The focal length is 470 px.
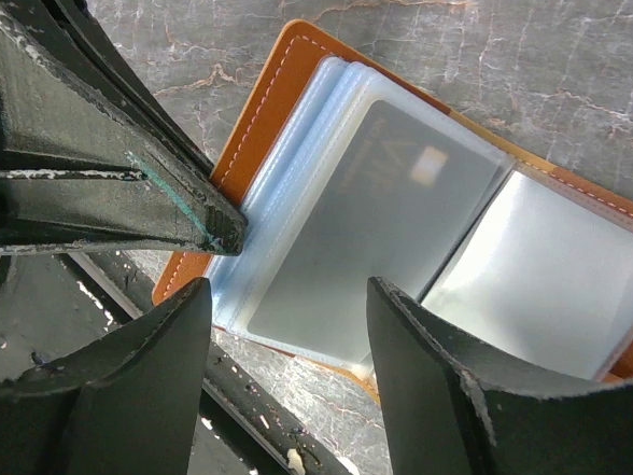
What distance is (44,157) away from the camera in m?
0.126

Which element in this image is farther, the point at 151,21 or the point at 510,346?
the point at 151,21

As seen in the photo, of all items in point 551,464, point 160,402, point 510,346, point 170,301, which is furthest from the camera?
point 510,346

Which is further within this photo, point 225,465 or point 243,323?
point 225,465

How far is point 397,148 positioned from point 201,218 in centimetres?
6.1

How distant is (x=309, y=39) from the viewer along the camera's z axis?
0.126 meters

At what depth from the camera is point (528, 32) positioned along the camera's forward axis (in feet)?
0.508

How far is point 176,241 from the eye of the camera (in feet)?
0.455

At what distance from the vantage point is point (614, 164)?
0.473ft

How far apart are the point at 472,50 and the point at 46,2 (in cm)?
13.3

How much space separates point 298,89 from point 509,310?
8.8 cm

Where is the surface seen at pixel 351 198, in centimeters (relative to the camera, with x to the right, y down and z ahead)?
(1.0, -1.2, 13.9)

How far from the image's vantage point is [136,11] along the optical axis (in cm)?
24.5

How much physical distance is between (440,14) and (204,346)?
140 millimetres

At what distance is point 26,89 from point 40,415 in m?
0.102

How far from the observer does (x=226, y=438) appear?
0.218 meters

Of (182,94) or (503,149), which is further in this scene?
(182,94)

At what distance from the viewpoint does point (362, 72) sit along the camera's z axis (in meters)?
0.126

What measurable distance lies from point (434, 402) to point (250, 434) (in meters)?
0.168

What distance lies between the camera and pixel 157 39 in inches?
9.36

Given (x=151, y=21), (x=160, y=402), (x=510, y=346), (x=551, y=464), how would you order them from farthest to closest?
(x=151, y=21), (x=510, y=346), (x=160, y=402), (x=551, y=464)

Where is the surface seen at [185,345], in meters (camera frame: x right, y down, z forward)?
(-0.032, 0.026, 0.110)

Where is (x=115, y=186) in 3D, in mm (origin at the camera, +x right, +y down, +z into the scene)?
(-58, -15, 131)
